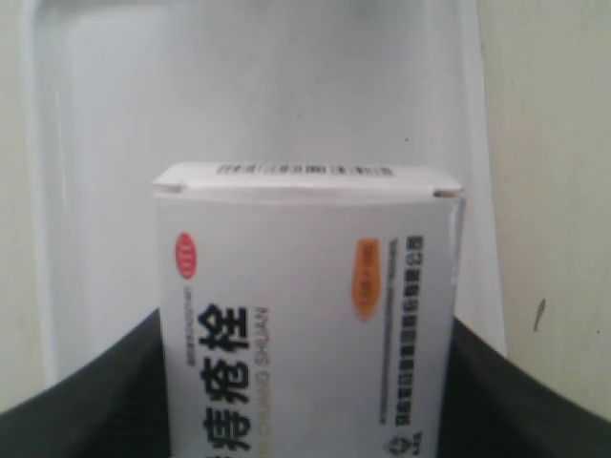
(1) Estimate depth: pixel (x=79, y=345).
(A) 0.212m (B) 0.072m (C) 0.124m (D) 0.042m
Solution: (A)
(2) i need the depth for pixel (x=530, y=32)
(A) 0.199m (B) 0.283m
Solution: (A)
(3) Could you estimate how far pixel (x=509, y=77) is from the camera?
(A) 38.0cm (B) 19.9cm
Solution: (B)
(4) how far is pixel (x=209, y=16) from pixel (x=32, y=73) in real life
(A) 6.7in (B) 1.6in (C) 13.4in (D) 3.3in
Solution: (D)
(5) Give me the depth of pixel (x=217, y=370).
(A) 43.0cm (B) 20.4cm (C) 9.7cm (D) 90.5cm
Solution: (C)
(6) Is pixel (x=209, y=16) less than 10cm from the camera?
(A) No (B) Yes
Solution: (A)
